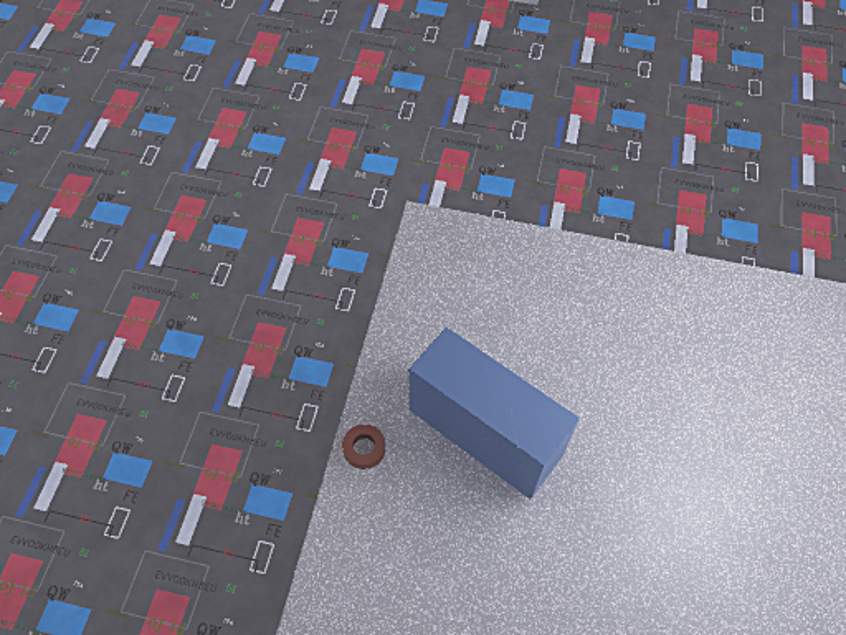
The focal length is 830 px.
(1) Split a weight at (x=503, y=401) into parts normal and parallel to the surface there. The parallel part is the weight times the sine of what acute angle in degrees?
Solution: 0
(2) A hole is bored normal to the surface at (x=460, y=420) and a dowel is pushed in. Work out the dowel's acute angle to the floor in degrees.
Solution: 0
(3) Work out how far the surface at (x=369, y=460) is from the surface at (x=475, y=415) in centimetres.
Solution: 18.9
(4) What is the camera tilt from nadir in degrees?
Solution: 30
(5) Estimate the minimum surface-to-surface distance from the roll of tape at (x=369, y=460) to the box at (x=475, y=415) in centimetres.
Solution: 5.8
